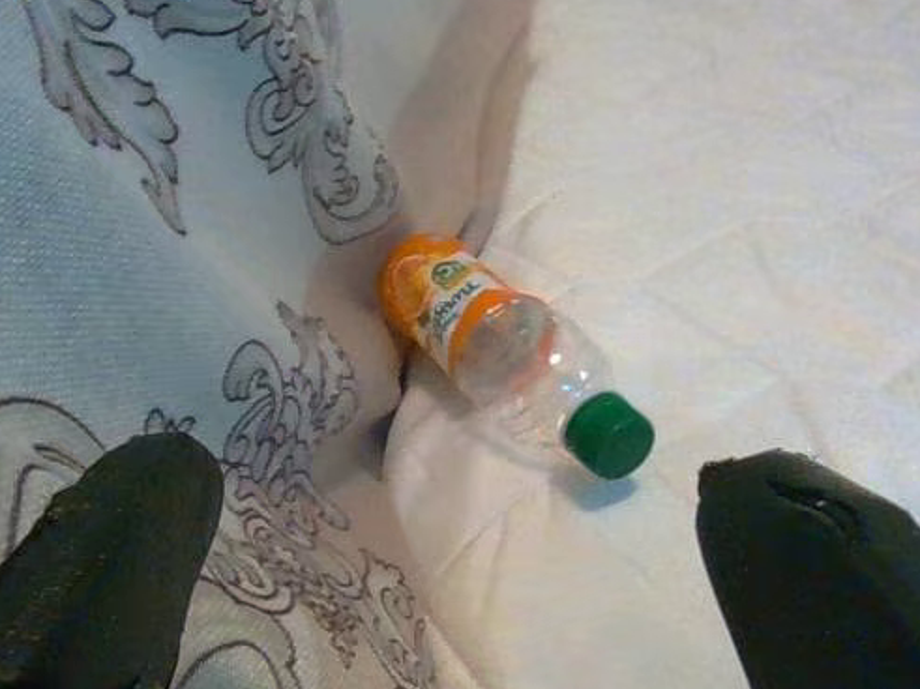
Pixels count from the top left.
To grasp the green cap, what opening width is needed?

About 0.032 meters.

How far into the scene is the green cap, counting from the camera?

About 0.286 meters.

